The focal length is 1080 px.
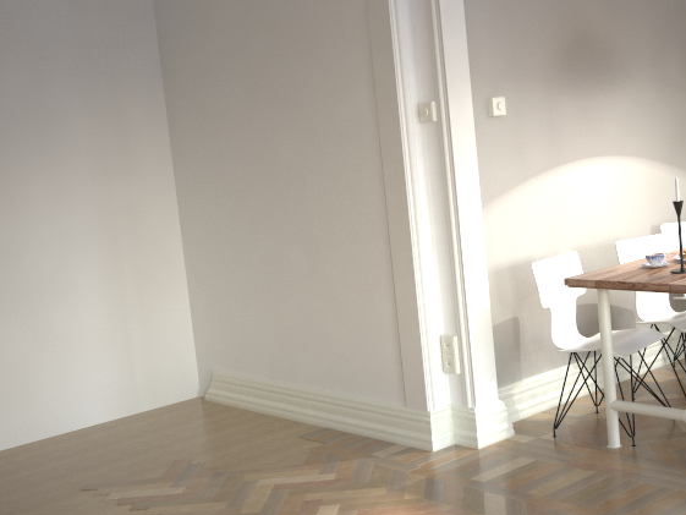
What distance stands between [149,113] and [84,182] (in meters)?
0.55

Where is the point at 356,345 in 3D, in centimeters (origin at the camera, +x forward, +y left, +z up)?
(516, -7, -42)

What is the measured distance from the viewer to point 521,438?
4816mm

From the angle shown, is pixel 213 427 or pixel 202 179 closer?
pixel 213 427

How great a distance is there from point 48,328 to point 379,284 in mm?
1918

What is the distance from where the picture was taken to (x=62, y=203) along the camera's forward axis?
5854mm

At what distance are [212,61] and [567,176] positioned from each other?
195 cm

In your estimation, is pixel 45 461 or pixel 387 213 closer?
pixel 387 213

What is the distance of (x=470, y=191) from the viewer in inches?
186

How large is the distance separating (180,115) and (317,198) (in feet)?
4.14

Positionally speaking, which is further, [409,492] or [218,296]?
[218,296]

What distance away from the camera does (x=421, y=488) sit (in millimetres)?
4314

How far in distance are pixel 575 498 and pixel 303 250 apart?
1.98 m

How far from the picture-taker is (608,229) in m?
5.57

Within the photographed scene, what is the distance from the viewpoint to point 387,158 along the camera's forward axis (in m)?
4.77

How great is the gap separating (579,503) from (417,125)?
1765mm

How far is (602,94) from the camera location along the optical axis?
5.51 metres

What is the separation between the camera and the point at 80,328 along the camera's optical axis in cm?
593

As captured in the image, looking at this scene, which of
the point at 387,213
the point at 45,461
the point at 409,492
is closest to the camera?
the point at 409,492

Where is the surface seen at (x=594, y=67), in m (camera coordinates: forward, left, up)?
(5.47, -1.29, 0.97)

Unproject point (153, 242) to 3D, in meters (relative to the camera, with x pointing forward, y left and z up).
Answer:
(6.18, 1.05, 0.08)

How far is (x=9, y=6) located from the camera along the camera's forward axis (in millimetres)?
5651

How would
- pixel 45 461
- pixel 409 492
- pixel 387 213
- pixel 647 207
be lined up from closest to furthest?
pixel 409 492 → pixel 387 213 → pixel 45 461 → pixel 647 207
